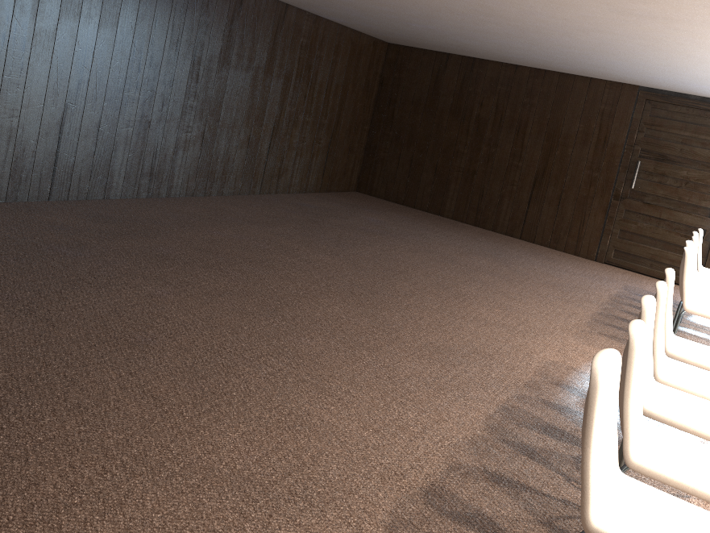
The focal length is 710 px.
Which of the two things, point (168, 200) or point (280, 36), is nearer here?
point (168, 200)

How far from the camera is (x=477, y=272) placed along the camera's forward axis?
747 cm

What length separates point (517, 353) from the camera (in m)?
5.11

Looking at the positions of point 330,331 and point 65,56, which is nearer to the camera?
point 330,331

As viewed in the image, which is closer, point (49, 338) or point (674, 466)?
point (674, 466)

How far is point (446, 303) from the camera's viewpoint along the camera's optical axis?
5988mm

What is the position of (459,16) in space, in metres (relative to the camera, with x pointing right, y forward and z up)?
(0.99, 6.43, 2.35)

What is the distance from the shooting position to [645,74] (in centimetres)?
789

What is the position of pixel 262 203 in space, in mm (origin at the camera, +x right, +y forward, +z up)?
(-1134, 8611, 769)

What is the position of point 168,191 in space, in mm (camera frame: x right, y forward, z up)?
(-2053, 7705, 821)

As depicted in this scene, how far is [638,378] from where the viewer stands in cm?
297

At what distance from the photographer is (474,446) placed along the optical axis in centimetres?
357

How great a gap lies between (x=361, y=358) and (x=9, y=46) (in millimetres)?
3871

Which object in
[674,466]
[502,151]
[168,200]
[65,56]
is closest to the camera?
[674,466]

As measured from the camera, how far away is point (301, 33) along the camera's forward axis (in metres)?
8.88

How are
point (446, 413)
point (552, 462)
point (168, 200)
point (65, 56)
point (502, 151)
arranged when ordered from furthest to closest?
point (502, 151) → point (168, 200) → point (65, 56) → point (446, 413) → point (552, 462)

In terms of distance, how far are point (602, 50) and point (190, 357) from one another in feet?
16.6

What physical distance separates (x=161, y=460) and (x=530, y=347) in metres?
3.21

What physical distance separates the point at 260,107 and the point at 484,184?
3.67 metres

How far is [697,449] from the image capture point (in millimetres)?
2881

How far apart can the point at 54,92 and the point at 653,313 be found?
514 centimetres

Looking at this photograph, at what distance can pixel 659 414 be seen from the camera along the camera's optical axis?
319cm

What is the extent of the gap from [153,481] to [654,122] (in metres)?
8.52
